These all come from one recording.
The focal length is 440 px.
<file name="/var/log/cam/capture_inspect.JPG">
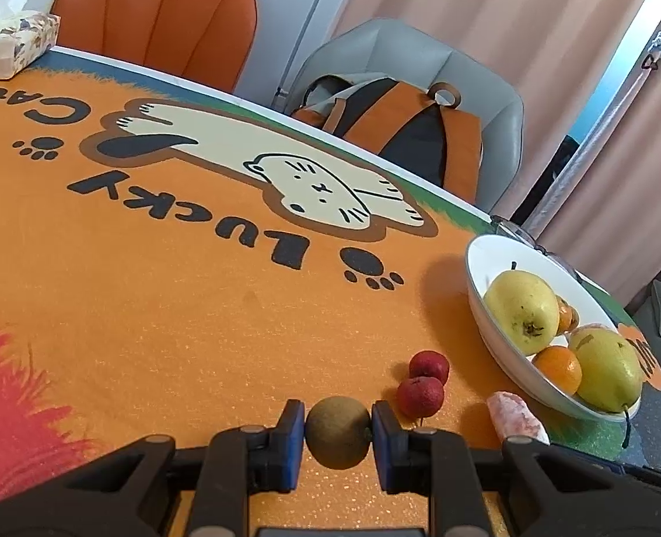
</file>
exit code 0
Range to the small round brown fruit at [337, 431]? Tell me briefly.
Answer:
Depth: 13.1 centimeters.
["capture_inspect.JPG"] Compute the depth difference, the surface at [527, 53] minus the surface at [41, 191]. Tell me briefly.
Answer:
Estimated 105.6 centimeters.
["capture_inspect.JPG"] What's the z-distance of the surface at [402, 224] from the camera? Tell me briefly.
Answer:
Looks like 41.3 centimeters.
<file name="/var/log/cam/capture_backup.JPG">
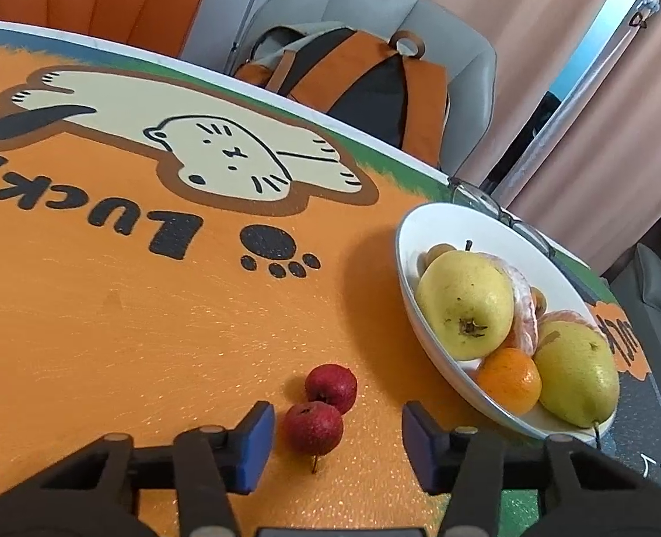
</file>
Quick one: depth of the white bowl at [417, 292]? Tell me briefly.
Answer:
I'd estimate 24.0 centimeters.
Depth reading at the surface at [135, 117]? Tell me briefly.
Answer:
31.4 centimeters from the camera.
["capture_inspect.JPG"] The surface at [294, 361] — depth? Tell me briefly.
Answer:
Somewhere near 23.5 centimeters.
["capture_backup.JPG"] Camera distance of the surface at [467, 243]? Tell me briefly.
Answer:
I'd estimate 31.0 centimeters.
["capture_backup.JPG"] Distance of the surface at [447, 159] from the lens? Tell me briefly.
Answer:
73.1 centimeters, roughly.
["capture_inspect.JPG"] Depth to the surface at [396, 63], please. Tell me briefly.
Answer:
Around 82.4 centimeters.
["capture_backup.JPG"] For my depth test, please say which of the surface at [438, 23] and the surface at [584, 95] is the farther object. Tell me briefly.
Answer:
The surface at [584, 95].
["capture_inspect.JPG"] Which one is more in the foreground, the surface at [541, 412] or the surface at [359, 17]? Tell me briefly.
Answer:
The surface at [541, 412] is closer to the camera.
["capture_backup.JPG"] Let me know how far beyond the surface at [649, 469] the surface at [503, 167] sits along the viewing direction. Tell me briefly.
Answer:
Estimated 138.2 centimeters.
